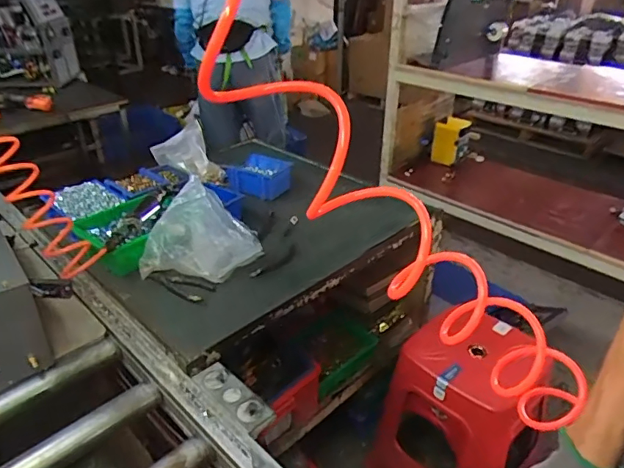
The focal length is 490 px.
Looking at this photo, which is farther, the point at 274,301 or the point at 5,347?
the point at 274,301

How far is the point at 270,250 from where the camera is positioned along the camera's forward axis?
3.638 feet

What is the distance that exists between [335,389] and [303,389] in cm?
17.9

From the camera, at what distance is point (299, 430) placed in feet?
3.843

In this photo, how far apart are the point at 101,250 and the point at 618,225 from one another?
193.1cm

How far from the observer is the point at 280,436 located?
44.70 inches

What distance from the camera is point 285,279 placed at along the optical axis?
104.8cm

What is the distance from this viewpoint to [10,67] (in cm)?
215.7

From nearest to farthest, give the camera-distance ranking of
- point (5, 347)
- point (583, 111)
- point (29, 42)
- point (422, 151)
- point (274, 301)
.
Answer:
point (5, 347) < point (274, 301) < point (583, 111) < point (29, 42) < point (422, 151)

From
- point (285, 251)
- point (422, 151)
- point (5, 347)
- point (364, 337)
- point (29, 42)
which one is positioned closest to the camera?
point (5, 347)

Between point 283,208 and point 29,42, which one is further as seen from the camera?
point 29,42

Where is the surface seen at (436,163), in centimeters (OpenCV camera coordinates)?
(61.6, -34.7, 241.0)

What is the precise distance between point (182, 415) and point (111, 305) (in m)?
0.295

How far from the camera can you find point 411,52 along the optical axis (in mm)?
2219

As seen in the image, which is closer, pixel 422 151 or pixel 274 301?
pixel 274 301

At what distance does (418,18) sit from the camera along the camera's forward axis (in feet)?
7.254

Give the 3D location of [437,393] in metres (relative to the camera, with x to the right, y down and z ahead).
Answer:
(0.291, 0.369, 1.126)

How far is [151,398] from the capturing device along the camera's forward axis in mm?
806

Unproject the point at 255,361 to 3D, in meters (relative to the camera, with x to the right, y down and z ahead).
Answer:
(-0.139, 0.316, 1.208)

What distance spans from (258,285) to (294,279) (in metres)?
0.084

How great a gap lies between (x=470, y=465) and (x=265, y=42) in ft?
6.562

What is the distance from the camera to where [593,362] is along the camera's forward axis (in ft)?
7.129

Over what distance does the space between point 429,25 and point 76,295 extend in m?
2.048
